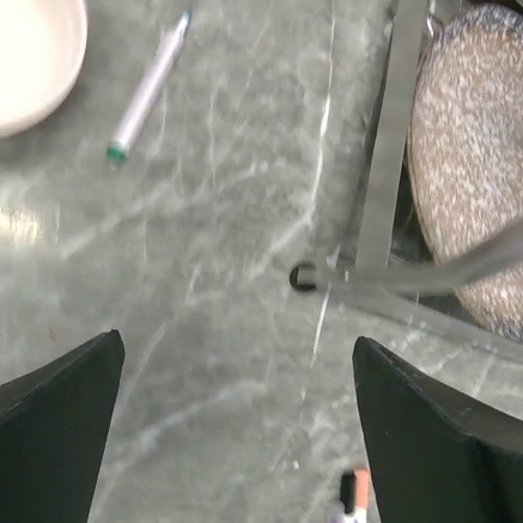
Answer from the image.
### If this photo were printed and then turned round through a full circle, which side would the white pen located at [145, 96] be on, right or left?
Left

### Is a right pan the correct fix for the white pen located at [145, 96] being off-centre?
No

